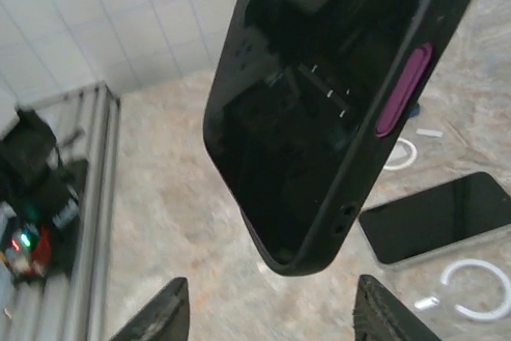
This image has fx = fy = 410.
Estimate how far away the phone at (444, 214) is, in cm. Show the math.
True size ≈ 14.5 cm
Opposite edges: (368, 240), (507, 194)
Apparent size = sqrt((507 - 368)^2 + (240 - 194)^2) = 146 px
Distance from the camera = focal length * true size / apparent size = 410 * 14.5 / 146 = 40.7 cm
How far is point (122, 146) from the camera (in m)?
0.604
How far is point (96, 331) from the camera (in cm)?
39.1
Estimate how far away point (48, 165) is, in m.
0.470
